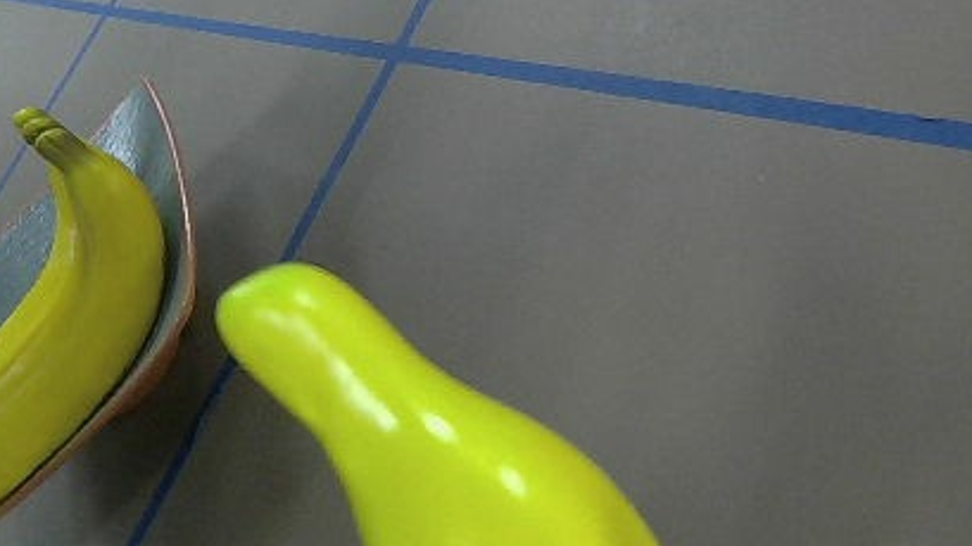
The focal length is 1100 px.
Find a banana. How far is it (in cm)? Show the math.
Location: (96, 316)
Edge pixels: (19, 483), (113, 156)
Span in the image = sqrt((113 - 19)^2 + (483 - 156)^2) = 340 px
Physical span: about 16.7 cm
Depth = focal length * physical span / span in the image = 1100 * 16.7 / 340 = 54.0 cm
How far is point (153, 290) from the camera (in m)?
0.55
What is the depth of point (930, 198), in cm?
36.4
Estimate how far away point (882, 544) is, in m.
0.32
